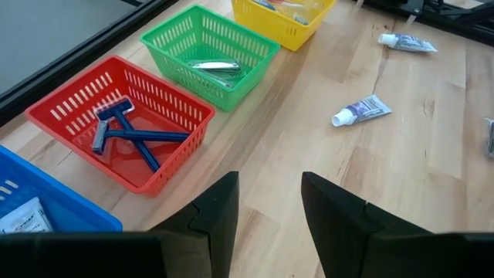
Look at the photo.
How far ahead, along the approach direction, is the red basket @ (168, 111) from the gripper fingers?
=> 0.198 metres ahead.
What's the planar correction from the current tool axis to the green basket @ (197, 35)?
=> Move the gripper 0.092 metres to the left and 0.077 metres up.
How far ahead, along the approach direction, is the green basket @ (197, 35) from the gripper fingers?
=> 0.328 metres ahead.
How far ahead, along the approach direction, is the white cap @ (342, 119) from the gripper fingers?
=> 0.219 metres ahead.
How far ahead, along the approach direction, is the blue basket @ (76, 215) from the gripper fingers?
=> 0.106 metres ahead.
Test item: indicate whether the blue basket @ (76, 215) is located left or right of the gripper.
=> I'm going with left.
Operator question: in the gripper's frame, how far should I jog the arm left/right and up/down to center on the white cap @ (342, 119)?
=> In the gripper's own frame, pointing the fingers straight at the white cap @ (342, 119) calls for a shift of 0.110 metres to the right and 0.029 metres down.
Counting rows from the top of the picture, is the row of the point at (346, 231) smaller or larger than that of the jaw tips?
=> The row number is larger for the point at (346, 231).
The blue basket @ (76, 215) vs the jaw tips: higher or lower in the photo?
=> In the photo, the blue basket @ (76, 215) appears lower than the jaw tips.
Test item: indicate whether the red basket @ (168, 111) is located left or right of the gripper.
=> Left, no doubt.
